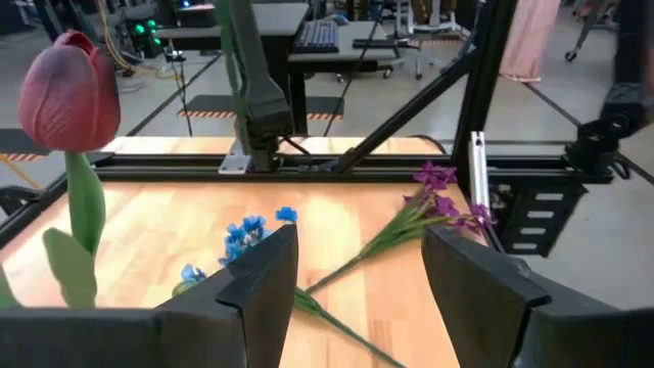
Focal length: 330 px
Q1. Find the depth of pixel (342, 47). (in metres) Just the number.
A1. 1.169

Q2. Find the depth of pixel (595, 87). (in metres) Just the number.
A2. 3.405

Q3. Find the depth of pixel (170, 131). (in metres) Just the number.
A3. 2.757

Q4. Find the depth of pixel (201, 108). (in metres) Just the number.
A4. 3.067

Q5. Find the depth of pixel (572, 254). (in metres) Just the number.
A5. 1.558

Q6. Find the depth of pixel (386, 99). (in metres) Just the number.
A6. 3.191

